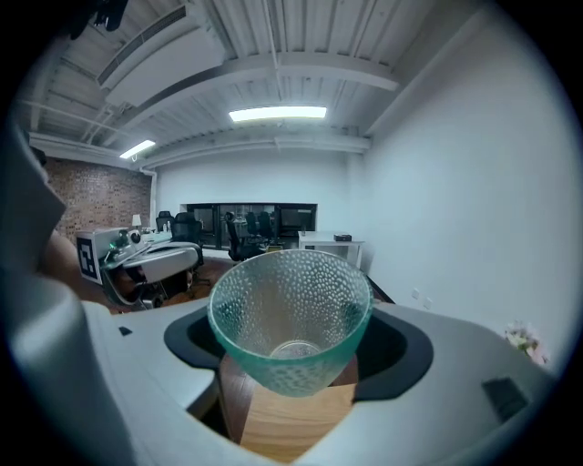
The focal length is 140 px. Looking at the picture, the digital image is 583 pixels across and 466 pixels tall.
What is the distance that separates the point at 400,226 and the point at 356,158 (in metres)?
1.446

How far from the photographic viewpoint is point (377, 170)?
5.318 feet

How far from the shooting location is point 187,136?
2.077 metres

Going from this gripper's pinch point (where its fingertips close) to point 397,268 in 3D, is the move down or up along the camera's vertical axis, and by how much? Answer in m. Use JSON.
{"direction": "down", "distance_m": 0.342}

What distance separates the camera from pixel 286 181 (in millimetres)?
2553

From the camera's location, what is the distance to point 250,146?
6.506ft

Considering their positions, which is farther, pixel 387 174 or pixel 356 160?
pixel 356 160

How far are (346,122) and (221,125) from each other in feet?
7.095

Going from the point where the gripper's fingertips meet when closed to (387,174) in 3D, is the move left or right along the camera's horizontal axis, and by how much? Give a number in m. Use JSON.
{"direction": "right", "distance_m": 1.173}

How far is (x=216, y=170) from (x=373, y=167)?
2.957 meters

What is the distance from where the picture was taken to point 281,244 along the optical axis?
10.185 feet

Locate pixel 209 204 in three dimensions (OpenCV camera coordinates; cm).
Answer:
(-190.7, -63.7, 289.4)

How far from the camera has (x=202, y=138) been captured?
7.252 feet

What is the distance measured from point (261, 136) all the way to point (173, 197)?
2.729m

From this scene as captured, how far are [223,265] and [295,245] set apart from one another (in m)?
1.588

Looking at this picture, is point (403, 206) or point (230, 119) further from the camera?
point (230, 119)

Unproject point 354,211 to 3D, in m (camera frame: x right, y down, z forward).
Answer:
(1.093, -0.348, 2.247)

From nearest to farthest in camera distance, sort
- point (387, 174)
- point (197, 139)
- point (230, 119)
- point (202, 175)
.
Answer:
point (387, 174)
point (230, 119)
point (197, 139)
point (202, 175)

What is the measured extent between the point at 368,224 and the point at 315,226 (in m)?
1.029

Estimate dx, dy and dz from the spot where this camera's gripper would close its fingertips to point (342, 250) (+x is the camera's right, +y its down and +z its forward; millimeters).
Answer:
(983, 314, 2452)

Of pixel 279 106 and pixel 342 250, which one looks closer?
pixel 279 106

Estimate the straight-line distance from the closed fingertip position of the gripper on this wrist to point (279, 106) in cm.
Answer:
162.1

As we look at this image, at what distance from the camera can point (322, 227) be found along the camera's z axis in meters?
2.648

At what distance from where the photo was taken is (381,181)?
1.561 metres

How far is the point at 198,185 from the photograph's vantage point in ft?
8.819

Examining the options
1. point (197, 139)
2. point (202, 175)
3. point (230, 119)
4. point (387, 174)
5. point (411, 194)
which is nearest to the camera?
point (411, 194)

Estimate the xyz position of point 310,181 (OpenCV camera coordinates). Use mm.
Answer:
(355, -952, 2513)
